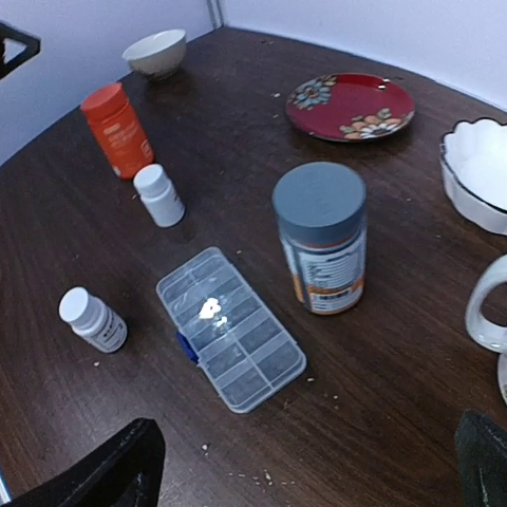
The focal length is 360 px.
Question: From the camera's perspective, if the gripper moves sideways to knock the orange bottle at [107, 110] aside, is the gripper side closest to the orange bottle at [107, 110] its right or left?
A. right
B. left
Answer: B. left

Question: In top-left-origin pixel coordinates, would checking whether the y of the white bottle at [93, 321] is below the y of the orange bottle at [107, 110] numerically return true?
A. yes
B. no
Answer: B. no

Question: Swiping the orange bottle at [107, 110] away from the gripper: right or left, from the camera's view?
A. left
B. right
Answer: A. left

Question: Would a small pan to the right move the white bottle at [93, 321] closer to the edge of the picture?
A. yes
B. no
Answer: A. yes

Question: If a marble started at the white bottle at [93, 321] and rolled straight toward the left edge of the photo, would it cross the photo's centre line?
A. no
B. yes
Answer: A. no

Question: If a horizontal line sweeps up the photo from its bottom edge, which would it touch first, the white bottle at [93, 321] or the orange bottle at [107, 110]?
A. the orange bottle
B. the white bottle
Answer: B. the white bottle

